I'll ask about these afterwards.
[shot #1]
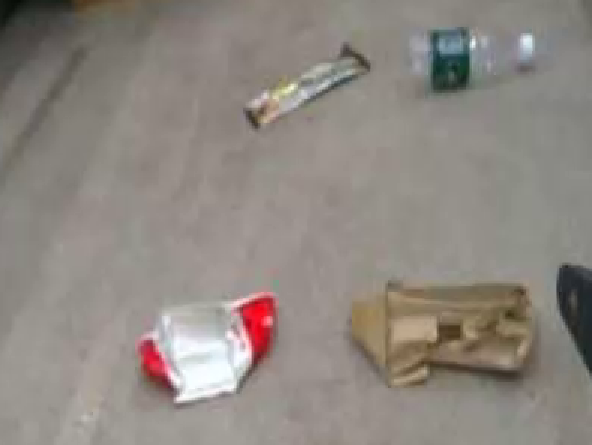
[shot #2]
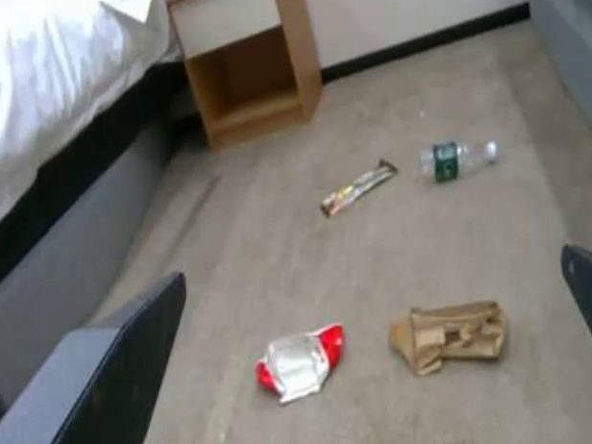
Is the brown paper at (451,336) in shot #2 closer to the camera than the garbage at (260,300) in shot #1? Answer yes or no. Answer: Yes.
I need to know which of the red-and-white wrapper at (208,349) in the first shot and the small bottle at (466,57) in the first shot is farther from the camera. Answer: small bottle
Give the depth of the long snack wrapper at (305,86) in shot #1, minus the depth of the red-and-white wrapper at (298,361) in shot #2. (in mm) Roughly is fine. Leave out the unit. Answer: 412
